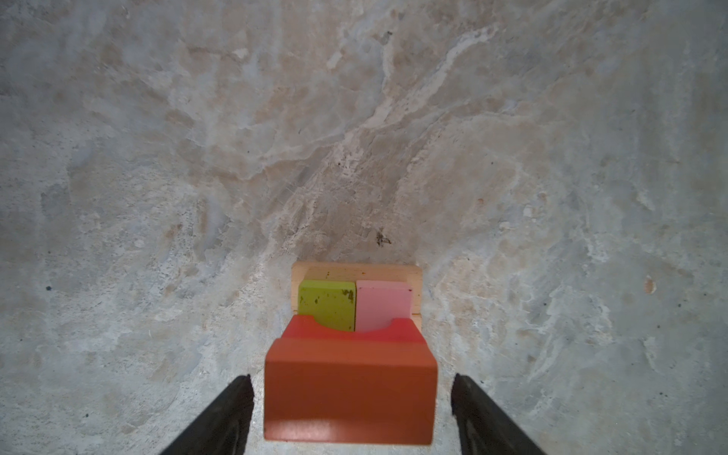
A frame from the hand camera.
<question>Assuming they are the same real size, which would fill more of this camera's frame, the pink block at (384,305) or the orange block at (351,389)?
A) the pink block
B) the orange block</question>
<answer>B</answer>
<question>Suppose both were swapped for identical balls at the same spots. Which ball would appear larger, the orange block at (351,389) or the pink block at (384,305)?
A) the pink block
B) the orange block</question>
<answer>B</answer>
